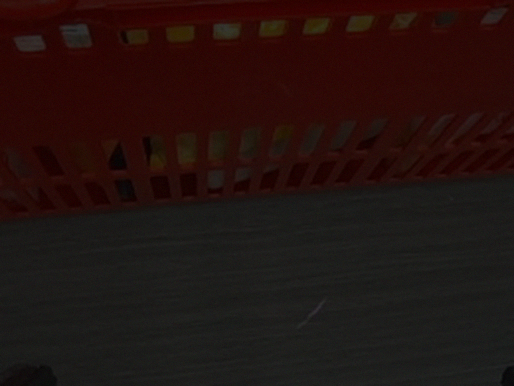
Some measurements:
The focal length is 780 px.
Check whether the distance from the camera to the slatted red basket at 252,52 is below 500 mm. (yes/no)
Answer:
Yes.
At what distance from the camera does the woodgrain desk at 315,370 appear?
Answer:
418 mm.
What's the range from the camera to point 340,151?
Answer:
395 mm.
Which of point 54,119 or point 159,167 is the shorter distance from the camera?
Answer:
Point 54,119.
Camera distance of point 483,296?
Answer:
443 mm.
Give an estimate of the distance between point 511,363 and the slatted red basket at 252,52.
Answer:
252 mm.
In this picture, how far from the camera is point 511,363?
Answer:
427 mm.
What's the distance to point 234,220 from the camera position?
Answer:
450 mm.
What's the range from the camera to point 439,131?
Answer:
385 mm.
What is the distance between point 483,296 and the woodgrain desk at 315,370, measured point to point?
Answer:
110 mm.
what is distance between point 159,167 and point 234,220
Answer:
78 mm.
